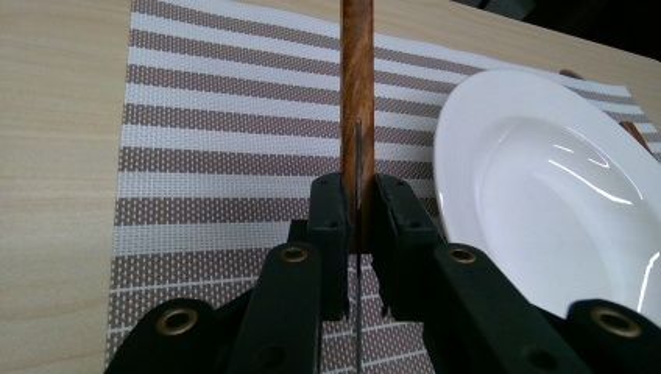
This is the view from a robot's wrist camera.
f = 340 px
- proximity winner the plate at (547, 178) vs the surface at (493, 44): The plate at (547, 178).
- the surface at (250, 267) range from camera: 134mm.
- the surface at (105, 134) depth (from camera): 138mm.
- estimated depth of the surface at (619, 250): 210mm.
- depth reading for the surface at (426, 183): 189mm.
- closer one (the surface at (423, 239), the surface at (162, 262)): The surface at (423, 239).
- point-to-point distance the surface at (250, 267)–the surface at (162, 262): 32mm.
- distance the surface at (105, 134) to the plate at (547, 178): 246mm.
